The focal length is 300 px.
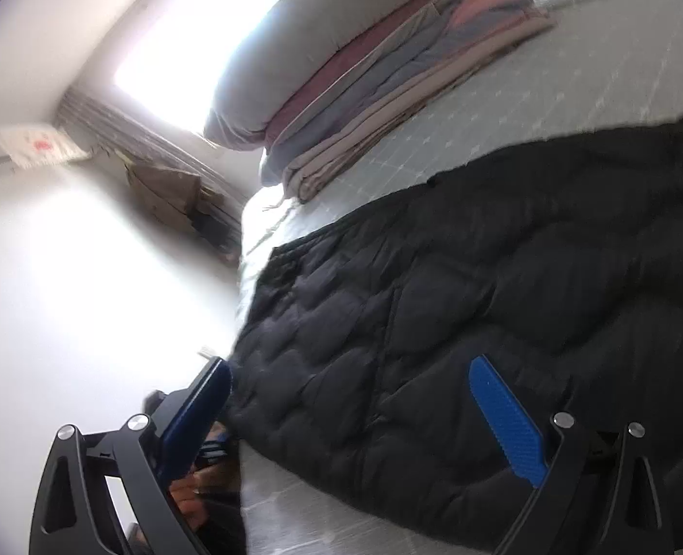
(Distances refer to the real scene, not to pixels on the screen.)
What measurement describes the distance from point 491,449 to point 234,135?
804 mm

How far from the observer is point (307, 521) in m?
0.211

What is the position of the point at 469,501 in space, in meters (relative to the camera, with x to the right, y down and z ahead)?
(0.072, 0.130, 0.123)

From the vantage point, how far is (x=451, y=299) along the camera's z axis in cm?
24.1

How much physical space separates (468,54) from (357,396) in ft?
2.253

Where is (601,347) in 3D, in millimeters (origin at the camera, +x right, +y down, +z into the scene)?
(145, 40, 116)

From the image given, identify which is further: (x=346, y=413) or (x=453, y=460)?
(x=346, y=413)

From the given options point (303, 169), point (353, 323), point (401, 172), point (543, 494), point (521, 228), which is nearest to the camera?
point (543, 494)

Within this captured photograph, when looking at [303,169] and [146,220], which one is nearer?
[303,169]

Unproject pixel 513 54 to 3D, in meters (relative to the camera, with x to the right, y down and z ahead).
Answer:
(0.356, -0.472, 0.415)

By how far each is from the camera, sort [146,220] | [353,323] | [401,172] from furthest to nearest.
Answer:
[146,220]
[401,172]
[353,323]

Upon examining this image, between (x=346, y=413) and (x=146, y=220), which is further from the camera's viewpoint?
(x=146, y=220)

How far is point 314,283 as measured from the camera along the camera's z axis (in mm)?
438

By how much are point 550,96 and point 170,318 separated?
1880 mm

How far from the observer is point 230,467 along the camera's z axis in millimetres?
334

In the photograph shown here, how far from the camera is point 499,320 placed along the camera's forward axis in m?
0.190

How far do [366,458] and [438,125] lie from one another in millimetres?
531

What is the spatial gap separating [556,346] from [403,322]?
0.147 meters

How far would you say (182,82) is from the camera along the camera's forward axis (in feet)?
5.744

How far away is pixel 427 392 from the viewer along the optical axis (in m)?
0.200

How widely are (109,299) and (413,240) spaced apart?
1642 millimetres

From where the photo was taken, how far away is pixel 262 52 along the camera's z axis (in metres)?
0.515

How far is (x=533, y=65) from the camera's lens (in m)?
0.347
